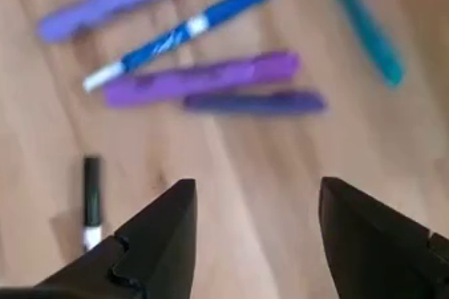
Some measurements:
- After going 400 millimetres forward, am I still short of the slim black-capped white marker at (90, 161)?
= No.
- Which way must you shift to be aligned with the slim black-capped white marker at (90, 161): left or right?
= left
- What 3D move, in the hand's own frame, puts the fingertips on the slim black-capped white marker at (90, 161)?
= 98 millimetres to the left, 70 millimetres down, 160 millimetres forward.
